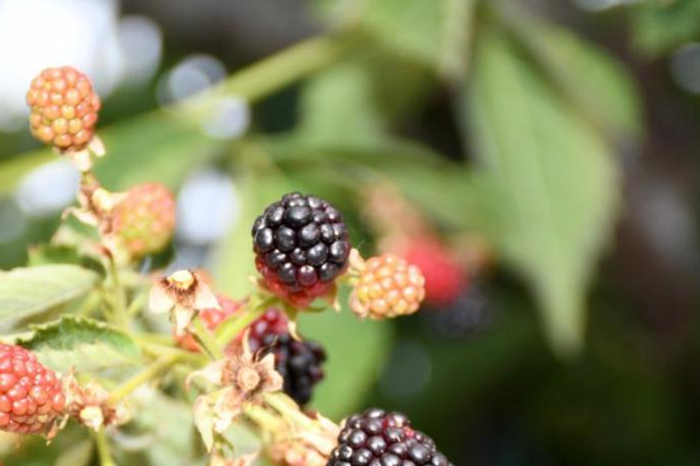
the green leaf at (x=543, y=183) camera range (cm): 43.5
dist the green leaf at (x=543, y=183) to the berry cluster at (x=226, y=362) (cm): 18.0
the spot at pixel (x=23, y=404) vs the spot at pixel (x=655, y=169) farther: spot at pixel (x=655, y=169)
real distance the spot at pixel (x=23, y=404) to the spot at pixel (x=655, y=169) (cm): 36.9
